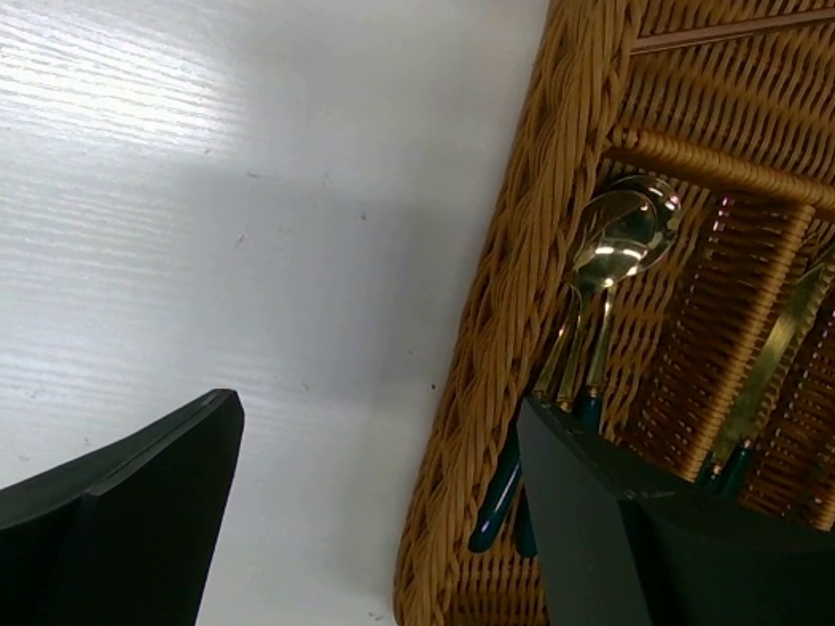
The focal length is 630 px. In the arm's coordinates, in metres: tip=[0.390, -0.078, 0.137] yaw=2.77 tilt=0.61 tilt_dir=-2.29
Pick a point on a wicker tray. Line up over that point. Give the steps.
Wicker tray: pixel (787, 120)
Going straight down, the gripper lands at: (320, 286)
Offset right in the image ≈ 0.210 m
Offset up in the image ≈ 0.068 m
Image right, in the arm's axes = (cos(yaw), sin(yaw)) = (cos(2.77), sin(2.77)) = (-0.932, 0.363)
Image up, in the arm's axes = (-sin(yaw), cos(yaw)) = (-0.363, -0.932)
Move = offset right · image right + offset up · image up = 0.210 · (-0.932, 0.363) + 0.068 · (-0.363, -0.932) = (-0.220, 0.013) m
Goal = tip + move = (0.390, -0.078) + (-0.220, 0.013) = (0.170, -0.065) m
Length of the move = √((-0.220)² + 0.013²) = 0.220 m
Lined up already (within 0.02 m)? 0.220 ≥ 0.02, so no
